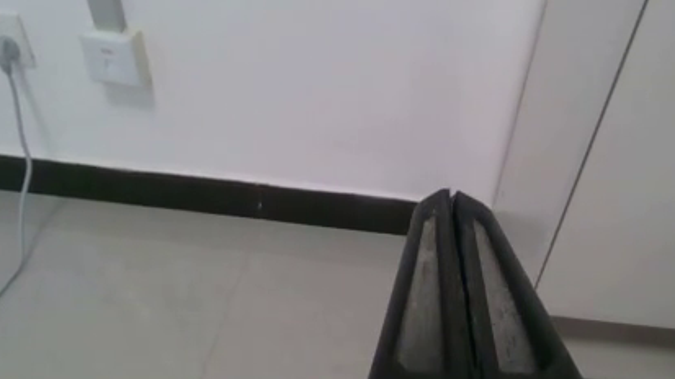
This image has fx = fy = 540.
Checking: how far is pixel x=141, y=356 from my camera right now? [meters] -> It's about 0.773 meters away.
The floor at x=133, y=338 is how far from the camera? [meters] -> Estimated at 0.796 meters.
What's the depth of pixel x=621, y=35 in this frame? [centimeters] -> I'd estimate 45.1 centimeters.
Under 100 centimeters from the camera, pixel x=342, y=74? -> Yes
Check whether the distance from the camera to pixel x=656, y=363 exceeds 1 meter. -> No
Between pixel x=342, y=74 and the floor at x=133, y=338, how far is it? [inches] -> That's roughly 19.5 inches.
